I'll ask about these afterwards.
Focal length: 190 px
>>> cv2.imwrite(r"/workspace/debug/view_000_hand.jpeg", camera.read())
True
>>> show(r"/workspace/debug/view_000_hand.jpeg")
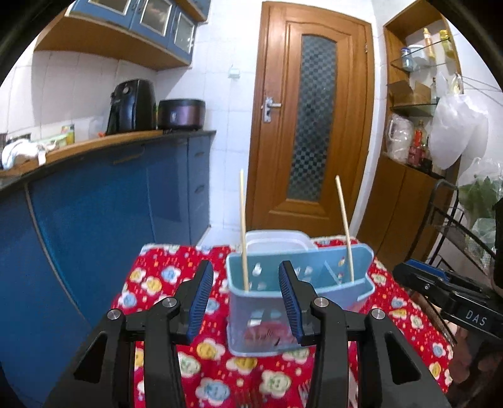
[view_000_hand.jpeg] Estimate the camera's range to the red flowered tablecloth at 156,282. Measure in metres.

0.325 m

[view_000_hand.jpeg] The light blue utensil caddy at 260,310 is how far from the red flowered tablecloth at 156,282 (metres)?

0.243 m

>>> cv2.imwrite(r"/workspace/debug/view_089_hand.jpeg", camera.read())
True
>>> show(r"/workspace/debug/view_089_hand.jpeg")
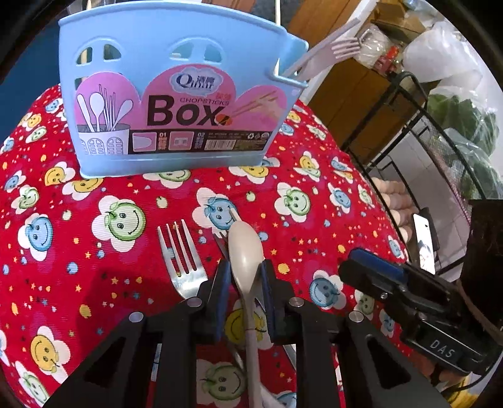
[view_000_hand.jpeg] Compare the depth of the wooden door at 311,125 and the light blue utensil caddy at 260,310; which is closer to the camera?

the light blue utensil caddy

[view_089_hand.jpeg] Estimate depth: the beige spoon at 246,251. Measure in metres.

0.129 m

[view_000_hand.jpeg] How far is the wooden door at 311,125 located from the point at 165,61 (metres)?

1.128 m

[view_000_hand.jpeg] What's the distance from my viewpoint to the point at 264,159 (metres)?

1.342 m

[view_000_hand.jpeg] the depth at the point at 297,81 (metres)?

1.067 m

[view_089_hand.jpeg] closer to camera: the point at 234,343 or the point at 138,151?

the point at 234,343

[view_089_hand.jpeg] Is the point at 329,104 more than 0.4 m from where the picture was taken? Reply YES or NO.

YES

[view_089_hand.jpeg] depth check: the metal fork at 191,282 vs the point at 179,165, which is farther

the point at 179,165

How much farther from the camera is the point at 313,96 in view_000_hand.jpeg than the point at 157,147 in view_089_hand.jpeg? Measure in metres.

0.975 m

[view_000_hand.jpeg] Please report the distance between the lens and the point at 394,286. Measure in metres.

0.331 m

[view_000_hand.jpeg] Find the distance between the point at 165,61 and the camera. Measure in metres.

0.920 m

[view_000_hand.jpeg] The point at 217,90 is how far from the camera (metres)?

1.184 m

